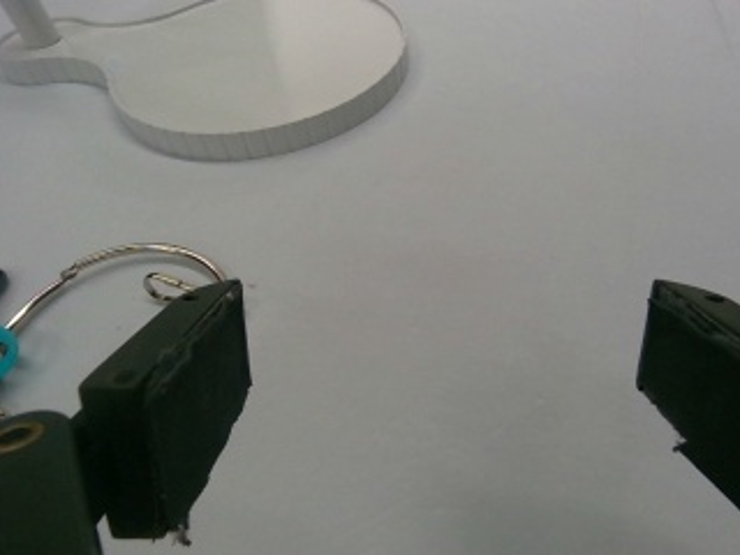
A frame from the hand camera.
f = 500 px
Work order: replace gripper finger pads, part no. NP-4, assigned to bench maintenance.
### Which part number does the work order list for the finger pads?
The work order lists part number NP-4.

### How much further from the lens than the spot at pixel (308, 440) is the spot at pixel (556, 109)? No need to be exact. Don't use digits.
nine centimetres

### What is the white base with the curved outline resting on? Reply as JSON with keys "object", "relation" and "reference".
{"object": "white base with curved outline", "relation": "on", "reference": "pale flat surface"}

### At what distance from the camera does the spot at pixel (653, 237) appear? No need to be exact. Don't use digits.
nineteen centimetres

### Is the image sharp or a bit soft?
The image is a bit soft and grainy.

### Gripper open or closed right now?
The gripper is open.

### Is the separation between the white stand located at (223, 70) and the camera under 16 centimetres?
nope

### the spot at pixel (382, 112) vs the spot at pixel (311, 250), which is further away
the spot at pixel (382, 112)

